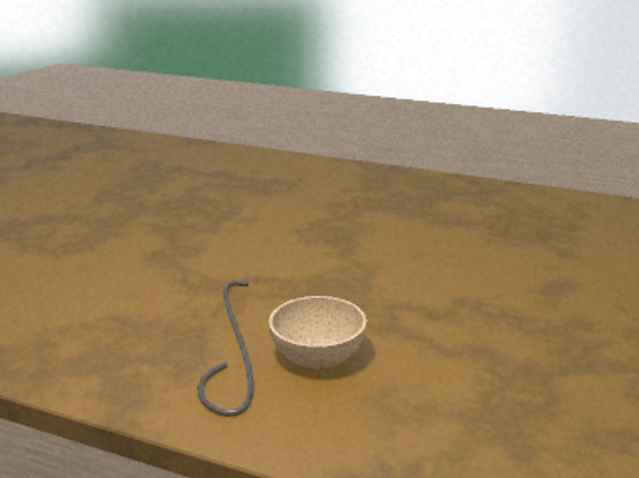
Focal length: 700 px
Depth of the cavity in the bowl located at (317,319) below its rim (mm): 39
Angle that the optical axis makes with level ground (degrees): 25
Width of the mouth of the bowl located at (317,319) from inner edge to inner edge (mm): 93
